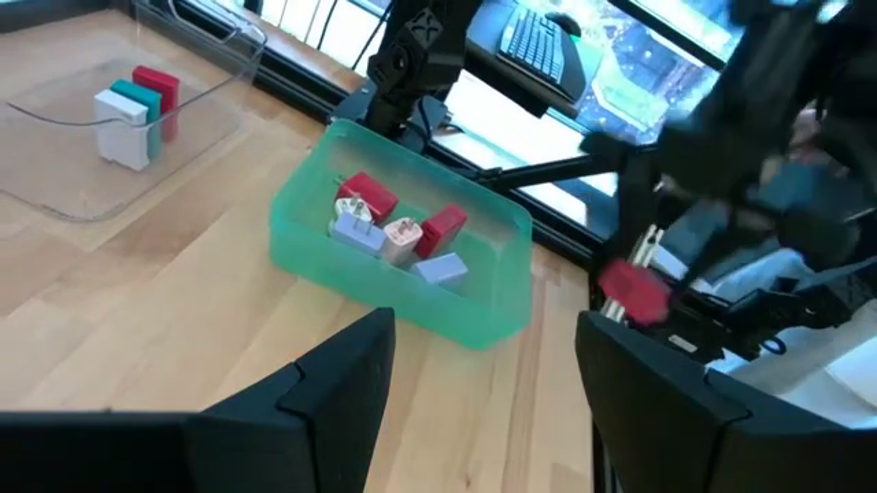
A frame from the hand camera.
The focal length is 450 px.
Prompt: I need the distance from the fingertips to the lilac-blue block at [443, 271]. [centimetres]
Response: 32.9

Prompt: I need the distance from the fingertips to the green tray at [476, 312]. [centimetres]
Response: 30.6

